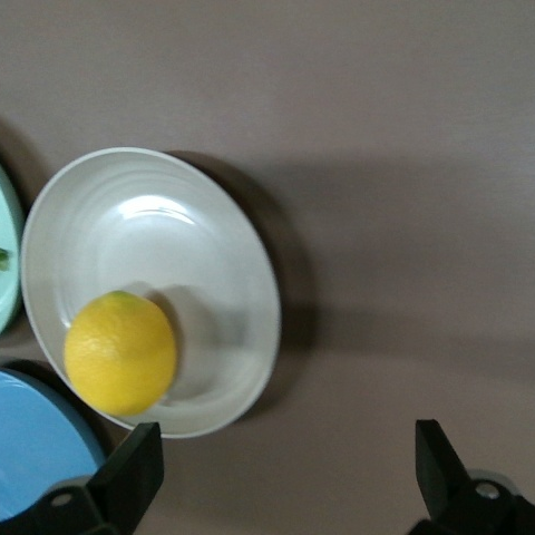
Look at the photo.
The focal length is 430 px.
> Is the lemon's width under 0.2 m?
Yes
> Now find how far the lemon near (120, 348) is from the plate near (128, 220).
That's roughly 0.090 m.
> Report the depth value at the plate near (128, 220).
0.295 m or so.
